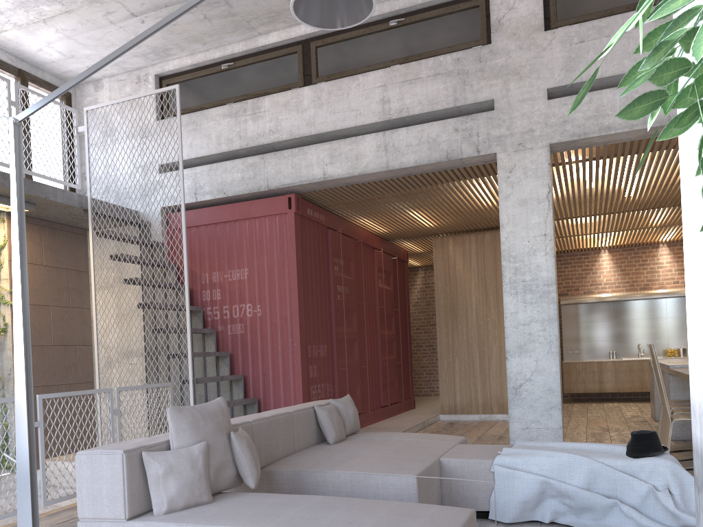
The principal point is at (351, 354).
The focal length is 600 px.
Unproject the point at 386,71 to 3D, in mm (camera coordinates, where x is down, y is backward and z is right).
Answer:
(-3144, -6699, 386)

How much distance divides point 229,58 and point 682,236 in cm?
934

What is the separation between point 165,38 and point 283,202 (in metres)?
2.43

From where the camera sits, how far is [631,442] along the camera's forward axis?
4.03m

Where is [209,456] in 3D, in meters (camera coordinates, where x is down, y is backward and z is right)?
(0.57, -3.37, -0.79)

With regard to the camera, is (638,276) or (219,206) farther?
(638,276)

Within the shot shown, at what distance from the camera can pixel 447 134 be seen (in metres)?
6.46

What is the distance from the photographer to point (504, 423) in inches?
383

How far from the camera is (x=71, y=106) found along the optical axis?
27.2 feet

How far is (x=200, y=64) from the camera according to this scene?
25.1 feet

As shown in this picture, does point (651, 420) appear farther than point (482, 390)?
No

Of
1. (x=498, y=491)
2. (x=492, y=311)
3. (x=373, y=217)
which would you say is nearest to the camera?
(x=498, y=491)

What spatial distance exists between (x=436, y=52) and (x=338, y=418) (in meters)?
4.20

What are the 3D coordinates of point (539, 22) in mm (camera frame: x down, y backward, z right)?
(-3357, -6086, 1905)

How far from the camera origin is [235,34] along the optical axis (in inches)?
285

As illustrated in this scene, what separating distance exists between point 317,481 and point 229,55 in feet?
19.2

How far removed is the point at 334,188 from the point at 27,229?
12.4 feet

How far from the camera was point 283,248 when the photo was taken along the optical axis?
7.35 meters

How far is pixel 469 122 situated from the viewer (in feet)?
20.9

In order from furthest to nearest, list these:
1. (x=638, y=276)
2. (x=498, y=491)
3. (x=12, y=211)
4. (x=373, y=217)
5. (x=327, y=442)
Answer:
1. (x=638, y=276)
2. (x=373, y=217)
3. (x=327, y=442)
4. (x=498, y=491)
5. (x=12, y=211)

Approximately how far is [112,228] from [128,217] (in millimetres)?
750

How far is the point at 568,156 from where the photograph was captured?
6.50 m
